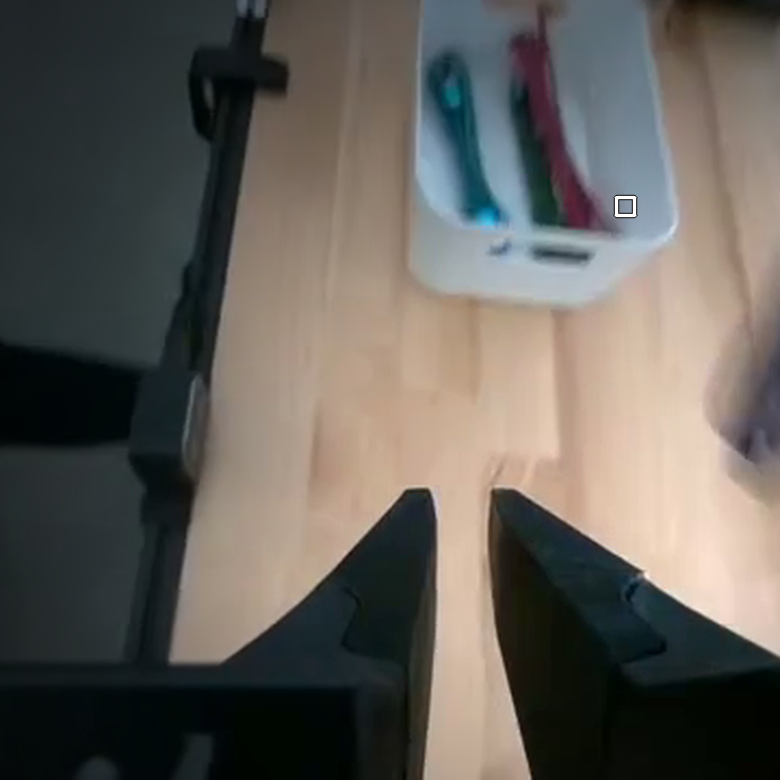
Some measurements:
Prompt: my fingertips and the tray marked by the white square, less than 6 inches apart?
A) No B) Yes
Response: A) No

